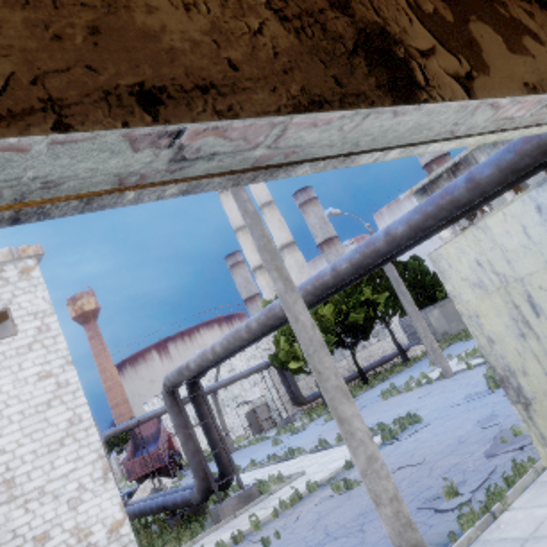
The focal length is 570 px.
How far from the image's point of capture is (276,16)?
1556 millimetres

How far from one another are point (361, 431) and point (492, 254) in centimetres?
508

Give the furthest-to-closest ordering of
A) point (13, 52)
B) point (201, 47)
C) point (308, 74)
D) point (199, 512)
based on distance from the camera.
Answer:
point (199, 512), point (308, 74), point (201, 47), point (13, 52)

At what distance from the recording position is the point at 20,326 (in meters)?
19.2

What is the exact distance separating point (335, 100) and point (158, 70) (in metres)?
0.53

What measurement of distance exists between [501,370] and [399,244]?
6264 mm

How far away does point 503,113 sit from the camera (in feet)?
7.63

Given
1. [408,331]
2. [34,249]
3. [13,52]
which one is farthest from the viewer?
[408,331]

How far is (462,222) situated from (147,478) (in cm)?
3908

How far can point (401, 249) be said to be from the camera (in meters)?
13.4

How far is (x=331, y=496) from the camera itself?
16943mm

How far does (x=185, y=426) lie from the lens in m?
21.3

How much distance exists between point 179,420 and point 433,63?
20638 mm

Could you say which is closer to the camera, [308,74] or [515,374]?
[308,74]

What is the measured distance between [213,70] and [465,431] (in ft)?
57.4

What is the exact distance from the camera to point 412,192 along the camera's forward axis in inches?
1337

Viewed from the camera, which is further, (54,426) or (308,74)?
(54,426)

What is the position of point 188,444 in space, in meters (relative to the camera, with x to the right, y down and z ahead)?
(-3.11, 6.03, 21.13)

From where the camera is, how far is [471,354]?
34.1 meters

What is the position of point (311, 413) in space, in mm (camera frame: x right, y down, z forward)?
(2837, 10577, 45710)

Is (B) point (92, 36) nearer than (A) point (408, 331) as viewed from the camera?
Yes

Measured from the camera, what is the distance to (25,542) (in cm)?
1706

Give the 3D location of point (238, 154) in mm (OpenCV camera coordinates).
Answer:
(-95, -322, 1498)
